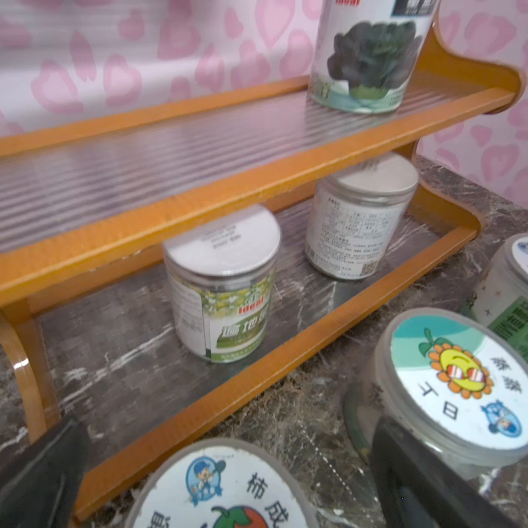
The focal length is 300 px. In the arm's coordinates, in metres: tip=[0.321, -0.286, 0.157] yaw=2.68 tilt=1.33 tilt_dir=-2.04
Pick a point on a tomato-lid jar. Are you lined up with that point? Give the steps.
Tomato-lid jar: at (221, 489)
Going straight down, the gripper lands at: (226, 484)
Gap right in the image ≈ -0.002 m
Gap up in the image ≈ -0.001 m
Image right, in the arm's axes = (cos(yaw), sin(yaw)) = (cos(2.68), sin(2.68)) = (-0.895, 0.445)
Image up, in the arm's axes = (-sin(yaw), cos(yaw)) = (-0.445, -0.895)
Move = gap right × image right + gap up × image up = -0.002 × (-0.895, 0.445) + (-0.001) × (-0.445, -0.895) = (0.002, 0.000) m
Goal = tip + move = (0.321, -0.286) + (0.002, 0.000) = (0.323, -0.286) m
Distance to move = √(0.002² + 0.000²) = 0.002 m
Lined up (within 0.02 m)? 0.002 < 0.02, so yes
